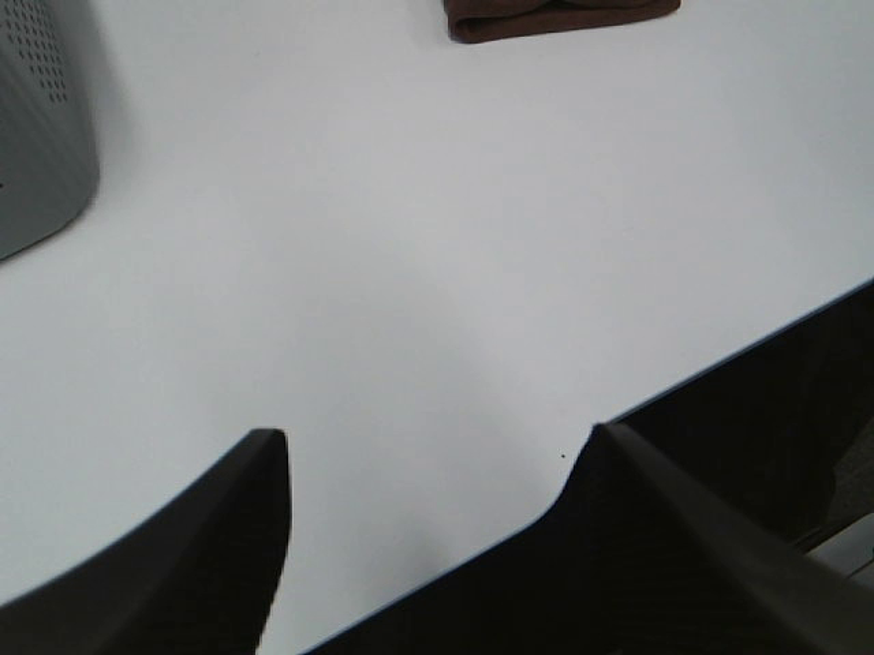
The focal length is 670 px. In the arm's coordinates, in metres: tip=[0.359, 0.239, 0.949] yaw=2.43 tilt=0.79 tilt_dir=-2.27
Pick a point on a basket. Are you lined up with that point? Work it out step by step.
Basket: at (41, 123)
Spot straight below the gripper: (429, 556)
Offset right in the picture ≈ -0.199 m
Offset up in the picture ≈ 0.201 m
Picture right, in the arm's axes = (cos(yaw), sin(yaw)) = (cos(2.43), sin(2.43)) = (-0.757, 0.653)
Picture up, in the arm's axes = (-sin(yaw), cos(yaw)) = (-0.653, -0.757)
Move = offset right * picture right + offset up * picture up = -0.199 * (-0.757, 0.653) + 0.201 * (-0.653, -0.757) = (0.019, -0.282) m
New position = tip + move = (0.359, 0.239) + (0.019, -0.282) = (0.378, -0.043) m
Length of the move = sqrt(0.019^2 + (-0.282)^2) = 0.283 m
Lined up (within 0.02 m)? 0.283 >= 0.02, so no
